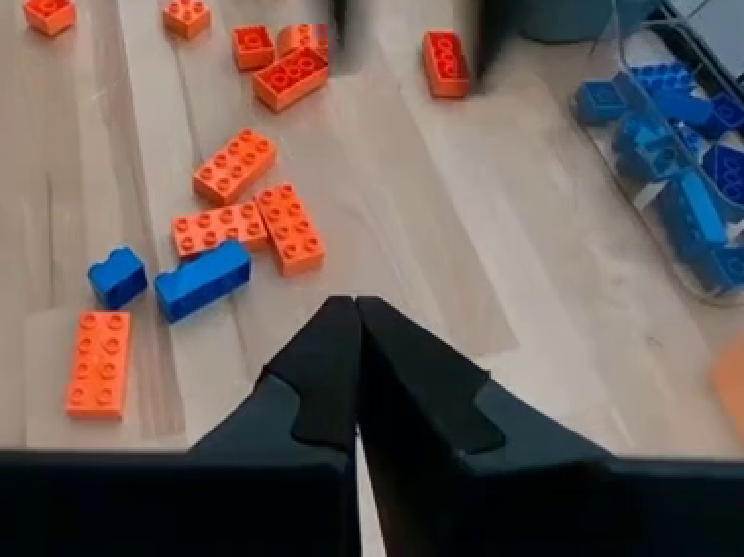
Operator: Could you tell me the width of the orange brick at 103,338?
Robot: 0.035 m
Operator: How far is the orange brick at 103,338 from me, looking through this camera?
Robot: 0.400 m
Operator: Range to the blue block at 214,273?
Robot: 0.420 m
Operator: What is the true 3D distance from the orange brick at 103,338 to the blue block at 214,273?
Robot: 0.080 m
